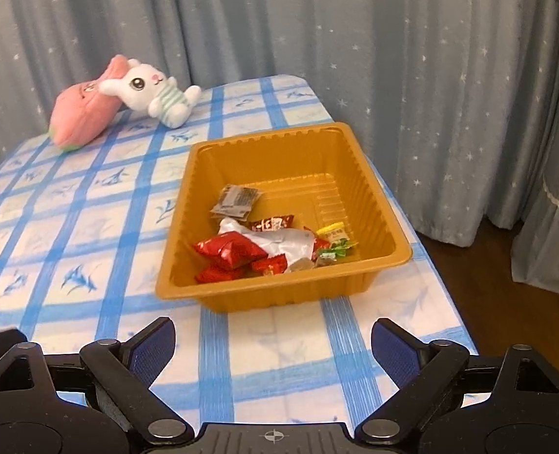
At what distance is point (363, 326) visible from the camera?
1.008 feet

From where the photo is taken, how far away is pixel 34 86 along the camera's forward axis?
0.77 meters

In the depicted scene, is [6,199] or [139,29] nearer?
[6,199]

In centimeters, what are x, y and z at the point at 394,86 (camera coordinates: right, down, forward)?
(34.6, -42.2, 100.7)

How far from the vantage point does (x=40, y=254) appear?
440mm

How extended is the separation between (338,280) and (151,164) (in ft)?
1.33

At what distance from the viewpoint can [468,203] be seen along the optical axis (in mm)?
1198

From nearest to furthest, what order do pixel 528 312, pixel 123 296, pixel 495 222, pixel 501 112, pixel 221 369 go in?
pixel 221 369 < pixel 123 296 < pixel 501 112 < pixel 528 312 < pixel 495 222

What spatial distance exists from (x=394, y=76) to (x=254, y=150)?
2.339ft

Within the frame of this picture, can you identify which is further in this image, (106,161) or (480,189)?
(480,189)

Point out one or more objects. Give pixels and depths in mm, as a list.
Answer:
- dark grey packet (237,201): 415 mm
- blue checked cloth (45,230): 482 mm
- pink plush (84,117): 633 mm
- silver wrapper (284,242): 360 mm
- white bunny plush (152,92): 626 mm
- orange plastic tray (377,201): 339 mm

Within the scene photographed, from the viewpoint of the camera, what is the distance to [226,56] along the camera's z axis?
81.6 cm

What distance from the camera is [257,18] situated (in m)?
0.82

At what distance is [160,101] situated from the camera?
636 millimetres

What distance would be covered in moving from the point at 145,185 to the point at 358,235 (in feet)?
1.08

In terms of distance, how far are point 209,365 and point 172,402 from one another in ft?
0.15

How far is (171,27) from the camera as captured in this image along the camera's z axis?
764mm

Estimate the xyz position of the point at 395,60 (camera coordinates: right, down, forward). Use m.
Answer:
(0.338, -0.485, 0.950)
